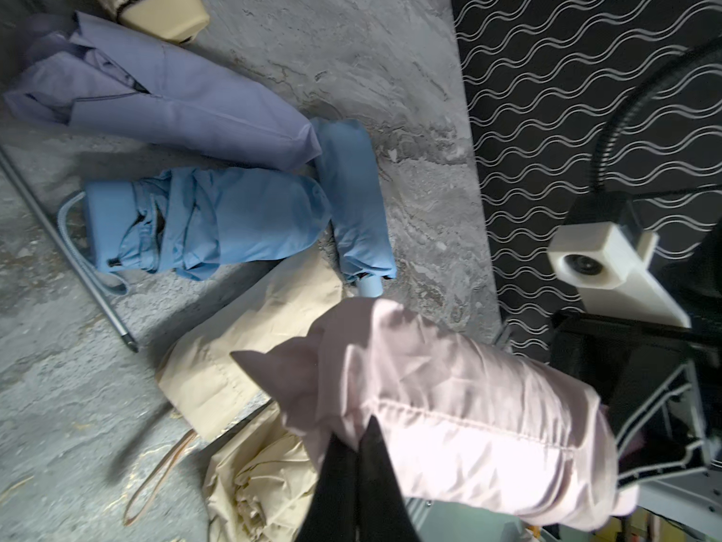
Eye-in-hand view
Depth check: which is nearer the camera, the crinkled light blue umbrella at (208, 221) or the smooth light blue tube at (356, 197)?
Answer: the crinkled light blue umbrella
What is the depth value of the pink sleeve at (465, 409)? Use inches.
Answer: 4.5 in
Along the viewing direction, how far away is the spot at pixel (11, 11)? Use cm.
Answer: 17.8 cm
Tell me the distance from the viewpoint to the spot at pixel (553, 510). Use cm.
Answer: 14.1 cm
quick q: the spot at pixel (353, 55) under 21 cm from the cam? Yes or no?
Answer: no
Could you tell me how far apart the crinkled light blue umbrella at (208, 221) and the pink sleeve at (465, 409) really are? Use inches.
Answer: 7.2 in
